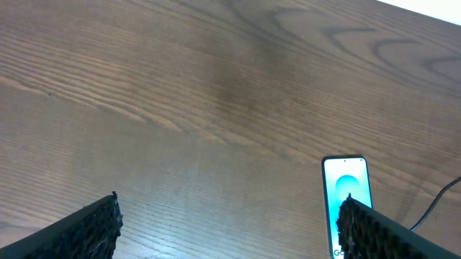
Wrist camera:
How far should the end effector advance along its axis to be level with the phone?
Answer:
24.3 centimeters
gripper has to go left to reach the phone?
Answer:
no
